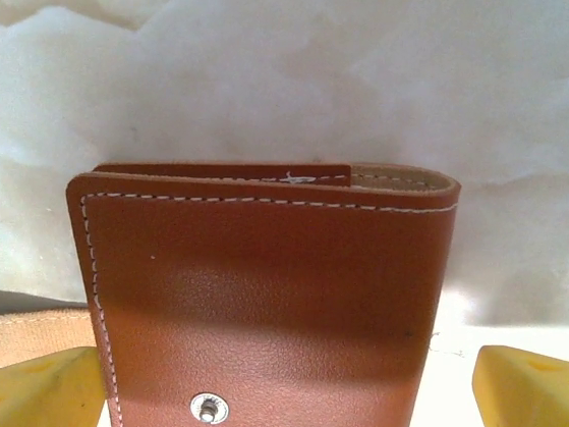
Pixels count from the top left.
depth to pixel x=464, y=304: 10 cm
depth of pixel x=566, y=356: 11 cm
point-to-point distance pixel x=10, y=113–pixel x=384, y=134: 8 cm
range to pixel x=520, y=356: 8 cm
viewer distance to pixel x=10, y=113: 9 cm
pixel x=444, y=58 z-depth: 8 cm
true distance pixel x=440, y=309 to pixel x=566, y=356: 4 cm
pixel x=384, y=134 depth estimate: 8 cm
